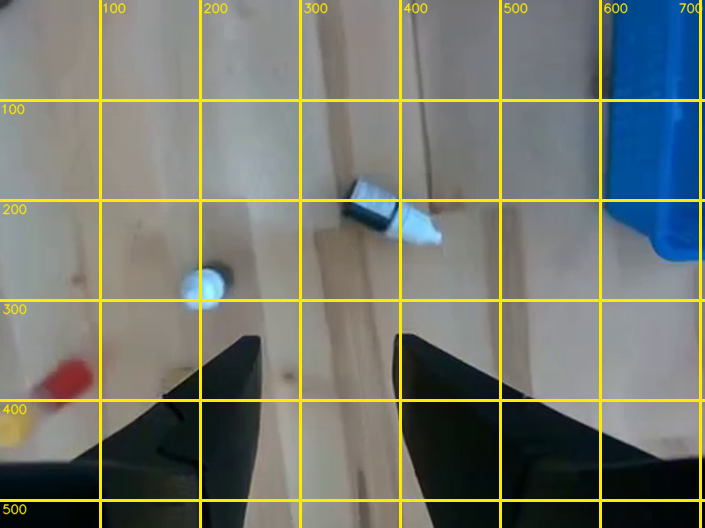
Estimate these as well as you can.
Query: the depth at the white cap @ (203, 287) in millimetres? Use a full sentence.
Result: The z-distance from the camera to the white cap @ (203, 287) is 216 mm.
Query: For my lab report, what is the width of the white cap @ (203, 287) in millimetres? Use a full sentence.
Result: The physical width of the white cap @ (203, 287) comes out to 18 mm.
